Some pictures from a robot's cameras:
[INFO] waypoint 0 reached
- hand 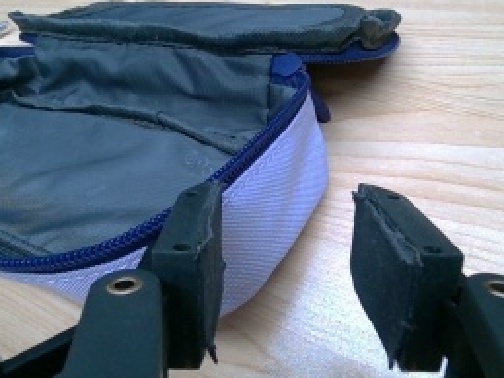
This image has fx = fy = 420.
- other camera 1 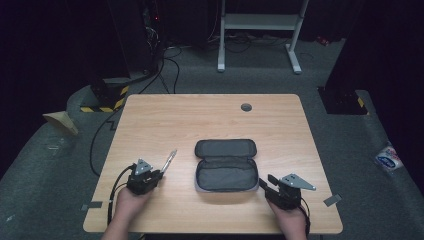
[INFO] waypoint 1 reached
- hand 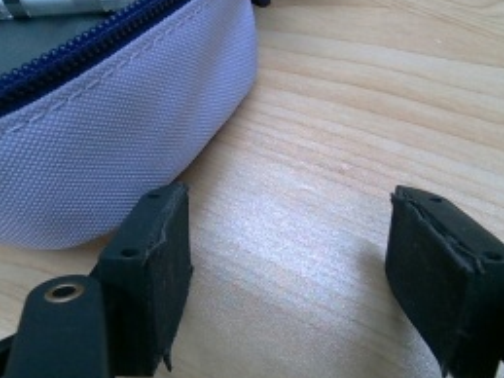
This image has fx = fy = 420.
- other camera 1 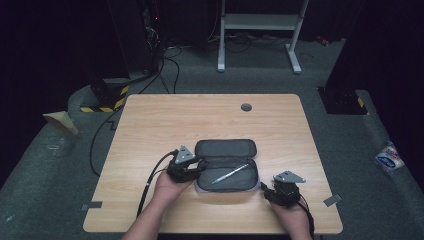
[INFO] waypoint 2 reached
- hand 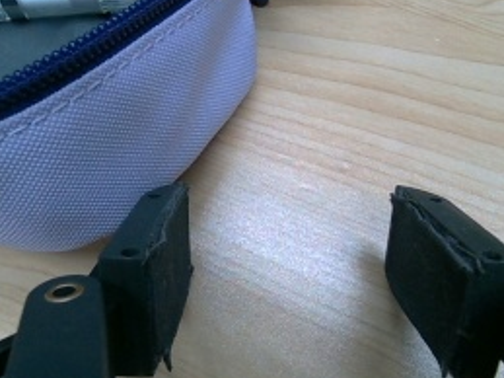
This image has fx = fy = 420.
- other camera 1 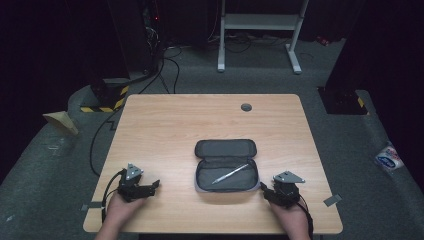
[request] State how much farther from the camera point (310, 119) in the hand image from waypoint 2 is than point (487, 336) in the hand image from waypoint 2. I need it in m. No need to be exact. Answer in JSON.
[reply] {"answer_m": 0.06}
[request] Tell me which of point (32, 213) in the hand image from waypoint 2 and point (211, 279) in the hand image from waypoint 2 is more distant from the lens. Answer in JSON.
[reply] {"answer": "point (211, 279) in the hand image from waypoint 2"}
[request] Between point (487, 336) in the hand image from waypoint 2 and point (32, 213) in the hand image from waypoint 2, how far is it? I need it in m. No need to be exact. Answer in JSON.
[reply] {"answer_m": 0.08}
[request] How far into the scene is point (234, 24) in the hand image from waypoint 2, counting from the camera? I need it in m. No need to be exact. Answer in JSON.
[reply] {"answer_m": 0.11}
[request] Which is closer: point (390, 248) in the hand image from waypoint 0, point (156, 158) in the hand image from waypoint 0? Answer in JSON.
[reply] {"answer": "point (390, 248) in the hand image from waypoint 0"}
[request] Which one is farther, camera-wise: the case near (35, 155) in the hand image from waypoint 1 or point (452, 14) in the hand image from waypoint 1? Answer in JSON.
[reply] {"answer": "point (452, 14) in the hand image from waypoint 1"}
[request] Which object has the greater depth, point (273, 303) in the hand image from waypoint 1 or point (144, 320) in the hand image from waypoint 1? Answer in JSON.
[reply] {"answer": "point (273, 303) in the hand image from waypoint 1"}
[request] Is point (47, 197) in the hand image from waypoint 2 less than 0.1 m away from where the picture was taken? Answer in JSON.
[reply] {"answer": true}
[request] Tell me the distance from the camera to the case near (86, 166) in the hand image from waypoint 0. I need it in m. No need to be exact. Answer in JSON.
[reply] {"answer_m": 0.19}
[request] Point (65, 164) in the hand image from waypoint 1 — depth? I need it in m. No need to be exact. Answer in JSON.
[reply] {"answer_m": 0.08}
